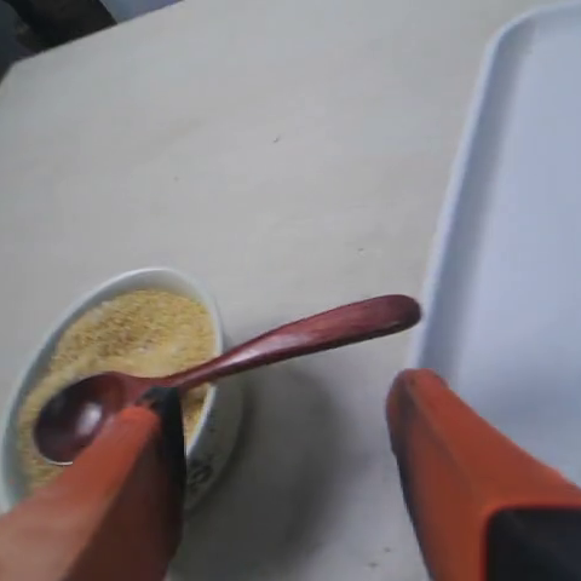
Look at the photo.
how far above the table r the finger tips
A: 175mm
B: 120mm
B

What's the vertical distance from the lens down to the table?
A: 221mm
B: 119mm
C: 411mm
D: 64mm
A

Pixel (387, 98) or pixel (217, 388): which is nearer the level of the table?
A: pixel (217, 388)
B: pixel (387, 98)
B

